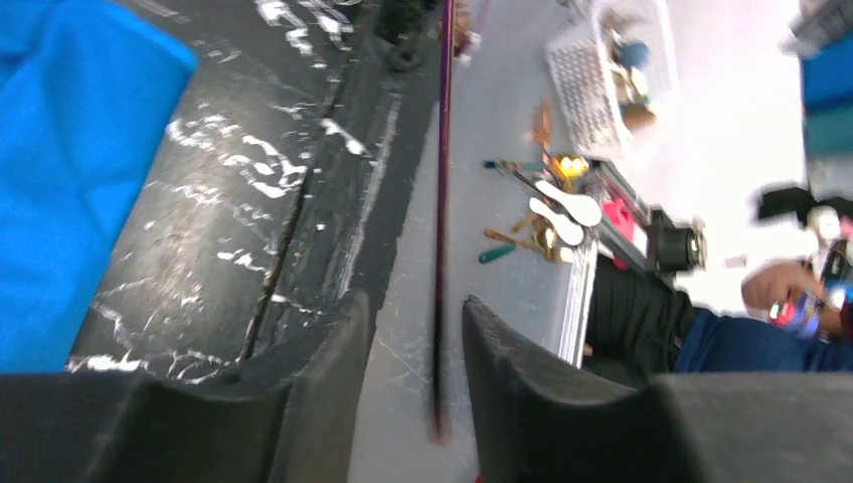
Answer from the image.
Seen from the camera, the cloth at (96, 70) lies at a depth of 0.27 m.
In the left-right direction, the cloth at (96, 70) is displaced from the claw by 0.20 m to the left.
